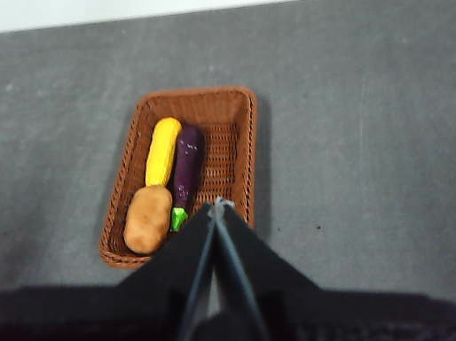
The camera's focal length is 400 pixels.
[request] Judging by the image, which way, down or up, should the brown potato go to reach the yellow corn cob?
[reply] Up.
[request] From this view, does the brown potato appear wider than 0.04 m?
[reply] Yes.
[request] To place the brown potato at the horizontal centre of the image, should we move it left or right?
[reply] Right.
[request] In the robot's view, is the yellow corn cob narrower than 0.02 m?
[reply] No.
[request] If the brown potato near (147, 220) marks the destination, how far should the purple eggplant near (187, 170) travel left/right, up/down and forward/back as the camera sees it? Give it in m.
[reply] Left: 0.046 m, then down: 0.057 m, then back: 0.061 m.
